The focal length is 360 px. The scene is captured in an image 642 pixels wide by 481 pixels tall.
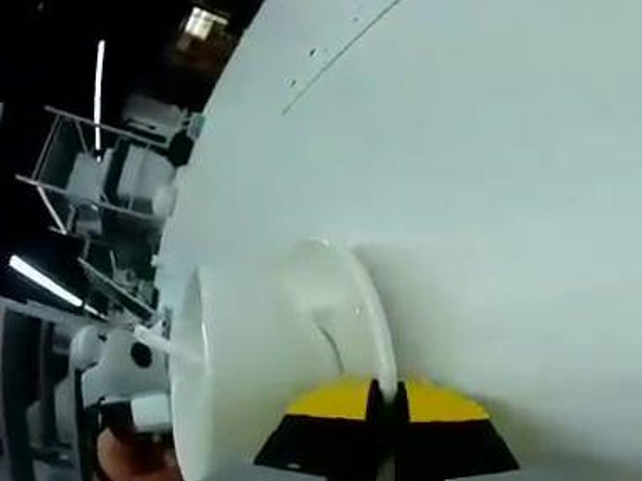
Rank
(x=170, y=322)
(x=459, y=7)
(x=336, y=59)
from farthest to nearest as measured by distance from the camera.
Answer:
(x=170, y=322), (x=336, y=59), (x=459, y=7)

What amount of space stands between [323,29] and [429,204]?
25.9cm

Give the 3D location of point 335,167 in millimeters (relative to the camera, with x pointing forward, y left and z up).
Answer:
(218, -8, 45)

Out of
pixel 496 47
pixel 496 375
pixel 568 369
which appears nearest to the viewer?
pixel 568 369

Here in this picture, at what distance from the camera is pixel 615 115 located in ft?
0.244

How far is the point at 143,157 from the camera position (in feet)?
8.074

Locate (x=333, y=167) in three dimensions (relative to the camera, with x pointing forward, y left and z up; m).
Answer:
(0.221, -0.007, 0.046)

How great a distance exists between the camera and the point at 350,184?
0.199 meters

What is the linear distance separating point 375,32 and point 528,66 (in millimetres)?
141

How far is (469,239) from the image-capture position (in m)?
0.120

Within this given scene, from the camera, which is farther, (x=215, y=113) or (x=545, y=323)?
(x=215, y=113)

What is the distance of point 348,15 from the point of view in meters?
0.264

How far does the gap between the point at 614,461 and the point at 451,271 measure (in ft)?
0.293

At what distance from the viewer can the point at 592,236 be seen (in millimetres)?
79

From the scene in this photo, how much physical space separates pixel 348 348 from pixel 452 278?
1.93 inches

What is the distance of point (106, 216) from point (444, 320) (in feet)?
9.782

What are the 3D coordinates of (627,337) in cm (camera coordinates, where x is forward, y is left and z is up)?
(6.5, -7.8, -2.8)

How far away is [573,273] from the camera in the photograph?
8.3 centimetres

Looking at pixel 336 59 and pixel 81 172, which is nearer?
pixel 336 59

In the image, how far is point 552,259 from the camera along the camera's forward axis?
0.296ft

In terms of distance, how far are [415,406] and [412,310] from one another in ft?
0.164

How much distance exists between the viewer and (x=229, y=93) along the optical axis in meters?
0.737

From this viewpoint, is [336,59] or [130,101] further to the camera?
[130,101]
